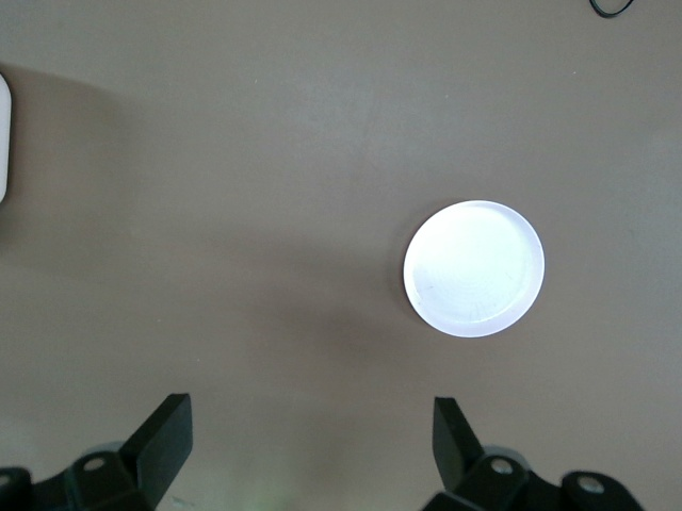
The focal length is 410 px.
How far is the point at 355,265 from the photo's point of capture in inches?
22.11

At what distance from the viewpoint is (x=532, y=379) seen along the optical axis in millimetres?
590

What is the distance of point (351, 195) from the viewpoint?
54.4 cm

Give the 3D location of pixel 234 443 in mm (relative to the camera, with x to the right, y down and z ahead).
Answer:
(-164, 281, 618)

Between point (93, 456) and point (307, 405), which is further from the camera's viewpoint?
point (307, 405)

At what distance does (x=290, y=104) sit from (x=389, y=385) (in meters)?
0.409

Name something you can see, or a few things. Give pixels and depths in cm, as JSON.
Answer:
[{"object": "white plate", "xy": [474, 268], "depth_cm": 55.5}]

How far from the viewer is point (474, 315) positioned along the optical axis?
1.862 feet

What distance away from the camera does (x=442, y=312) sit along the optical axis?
565mm

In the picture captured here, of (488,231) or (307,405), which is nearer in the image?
(488,231)

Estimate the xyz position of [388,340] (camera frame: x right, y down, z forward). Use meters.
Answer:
(0.063, 0.117, 0.582)

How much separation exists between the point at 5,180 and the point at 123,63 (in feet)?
0.730

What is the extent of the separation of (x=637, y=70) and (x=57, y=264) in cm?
80.4

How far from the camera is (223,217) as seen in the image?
1.811 feet

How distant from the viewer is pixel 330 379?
59.5cm

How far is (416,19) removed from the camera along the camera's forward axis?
1.644ft

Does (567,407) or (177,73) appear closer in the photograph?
(177,73)

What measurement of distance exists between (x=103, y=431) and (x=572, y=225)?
0.739 m
